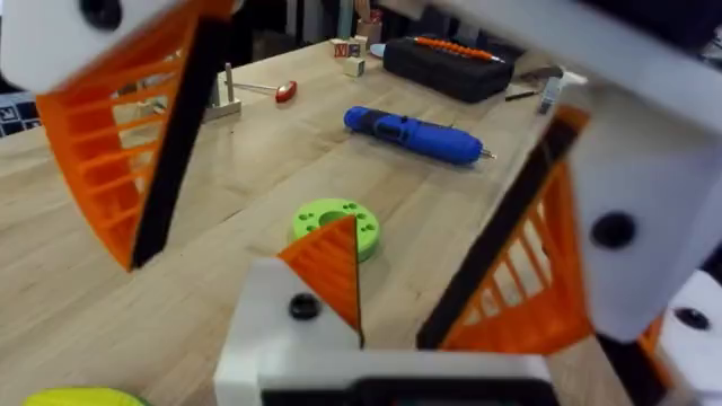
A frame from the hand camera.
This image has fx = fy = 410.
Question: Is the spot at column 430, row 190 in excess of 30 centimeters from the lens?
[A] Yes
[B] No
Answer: [A]

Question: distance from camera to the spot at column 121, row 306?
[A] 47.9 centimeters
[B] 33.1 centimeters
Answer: [B]

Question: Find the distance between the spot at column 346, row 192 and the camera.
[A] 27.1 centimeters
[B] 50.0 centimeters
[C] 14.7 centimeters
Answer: [B]

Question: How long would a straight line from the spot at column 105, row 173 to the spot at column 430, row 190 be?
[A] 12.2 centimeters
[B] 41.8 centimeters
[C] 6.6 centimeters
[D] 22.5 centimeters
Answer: [B]

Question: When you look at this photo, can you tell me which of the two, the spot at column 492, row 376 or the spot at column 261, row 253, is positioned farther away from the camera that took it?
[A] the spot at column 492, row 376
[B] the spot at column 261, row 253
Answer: [B]

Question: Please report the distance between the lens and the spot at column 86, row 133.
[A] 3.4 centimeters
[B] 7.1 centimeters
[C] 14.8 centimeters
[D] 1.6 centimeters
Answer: [C]

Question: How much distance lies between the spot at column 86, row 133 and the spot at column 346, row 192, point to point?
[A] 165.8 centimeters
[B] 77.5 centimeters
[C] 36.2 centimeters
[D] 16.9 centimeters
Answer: [C]

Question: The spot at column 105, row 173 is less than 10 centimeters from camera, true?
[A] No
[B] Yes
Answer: [A]

